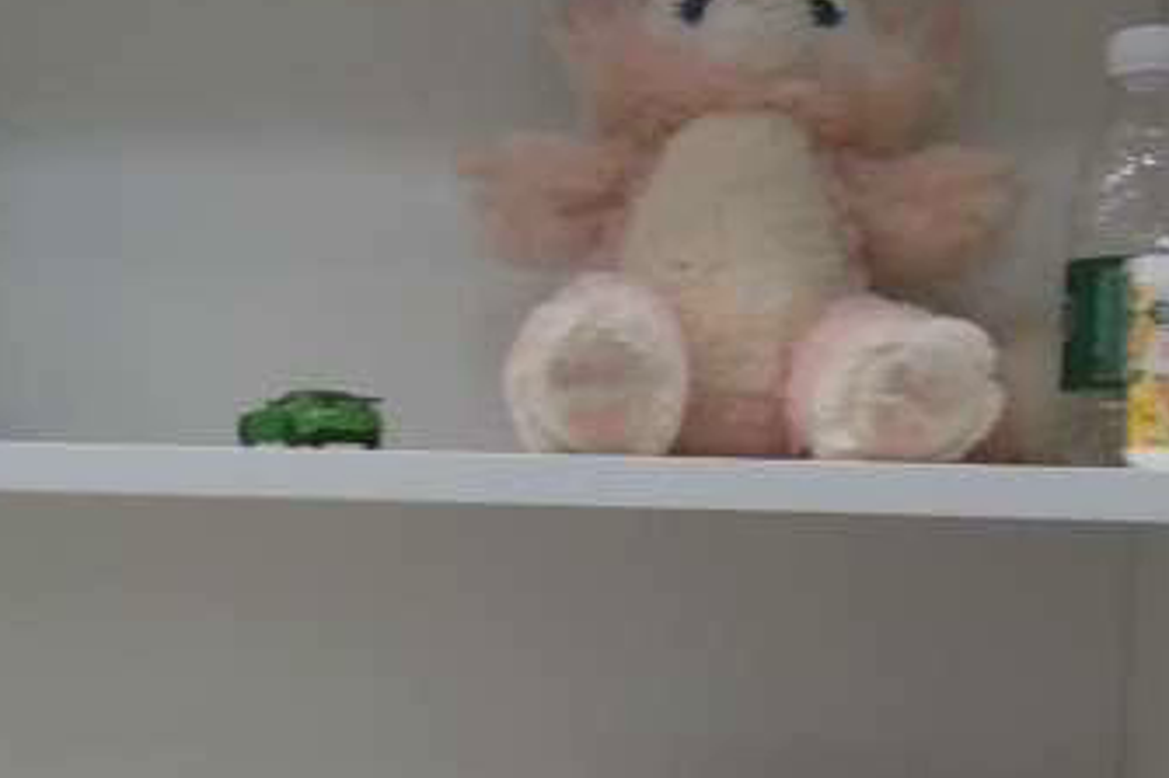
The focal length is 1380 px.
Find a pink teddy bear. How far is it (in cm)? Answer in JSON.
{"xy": [762, 68], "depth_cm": 59.2}
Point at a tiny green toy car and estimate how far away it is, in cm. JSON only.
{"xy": [305, 416], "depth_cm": 55.3}
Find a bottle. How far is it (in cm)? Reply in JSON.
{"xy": [1142, 197], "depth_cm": 55.4}
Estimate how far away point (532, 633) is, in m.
0.74
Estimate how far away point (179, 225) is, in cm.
73.7
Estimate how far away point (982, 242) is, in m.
0.60
